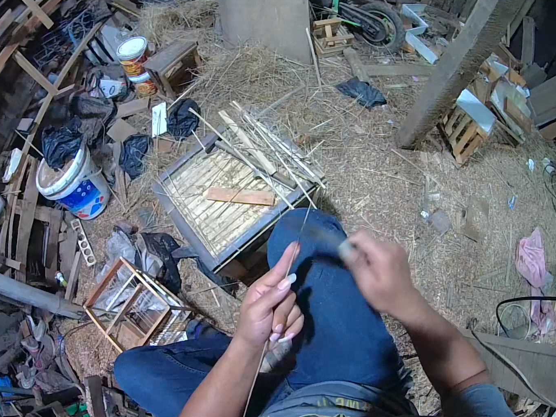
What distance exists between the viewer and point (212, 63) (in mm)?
1201

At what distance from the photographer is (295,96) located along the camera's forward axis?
1188 millimetres

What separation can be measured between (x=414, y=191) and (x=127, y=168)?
134.6cm

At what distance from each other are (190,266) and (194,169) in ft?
1.43

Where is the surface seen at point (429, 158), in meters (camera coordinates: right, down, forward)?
(0.702, -0.237, 0.994)

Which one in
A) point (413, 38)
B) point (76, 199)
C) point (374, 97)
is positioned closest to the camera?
point (76, 199)

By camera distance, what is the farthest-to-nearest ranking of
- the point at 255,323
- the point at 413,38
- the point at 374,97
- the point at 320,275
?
the point at 413,38
the point at 374,97
the point at 320,275
the point at 255,323

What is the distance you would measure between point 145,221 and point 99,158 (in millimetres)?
444

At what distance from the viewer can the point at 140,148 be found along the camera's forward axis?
1.13 meters

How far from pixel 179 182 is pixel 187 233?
0.16 meters

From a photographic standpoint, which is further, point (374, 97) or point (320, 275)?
point (374, 97)

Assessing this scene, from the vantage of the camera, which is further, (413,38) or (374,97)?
(413,38)

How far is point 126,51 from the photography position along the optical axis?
0.97m

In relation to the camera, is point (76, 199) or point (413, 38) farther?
point (413, 38)

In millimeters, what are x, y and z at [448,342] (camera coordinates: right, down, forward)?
(264, 199, 277)

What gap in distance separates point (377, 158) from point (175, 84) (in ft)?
3.73

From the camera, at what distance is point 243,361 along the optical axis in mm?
313

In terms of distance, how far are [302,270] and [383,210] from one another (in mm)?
719

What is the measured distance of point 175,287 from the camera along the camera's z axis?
0.90 meters

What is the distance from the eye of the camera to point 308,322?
1.275 feet

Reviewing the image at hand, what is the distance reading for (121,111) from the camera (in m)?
1.23

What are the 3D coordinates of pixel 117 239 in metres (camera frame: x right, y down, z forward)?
(-0.699, 0.128, 0.930)

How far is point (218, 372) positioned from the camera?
31.8 cm
